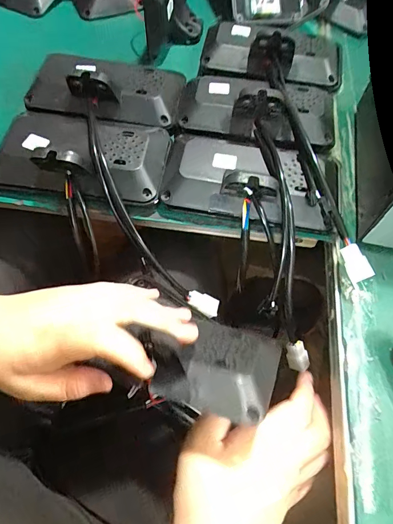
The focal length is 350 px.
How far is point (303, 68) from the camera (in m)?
0.376
